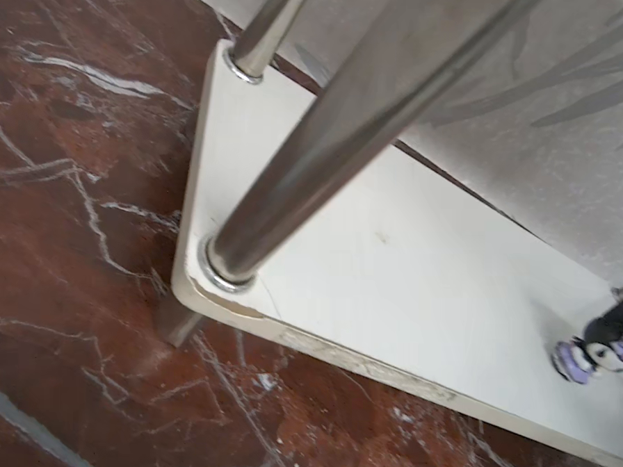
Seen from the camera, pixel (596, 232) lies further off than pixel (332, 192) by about 58.5 centimeters.
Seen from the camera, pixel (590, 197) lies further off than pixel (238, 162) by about 45.1 centimeters.
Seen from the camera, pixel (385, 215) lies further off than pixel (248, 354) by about 5.4 centimeters.
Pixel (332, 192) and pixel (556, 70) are 52.1 centimeters apart.
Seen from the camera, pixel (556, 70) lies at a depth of 59.1 centimeters.
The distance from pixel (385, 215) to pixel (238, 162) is 11.7 centimeters.
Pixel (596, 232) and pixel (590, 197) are 6.8 centimeters apart.
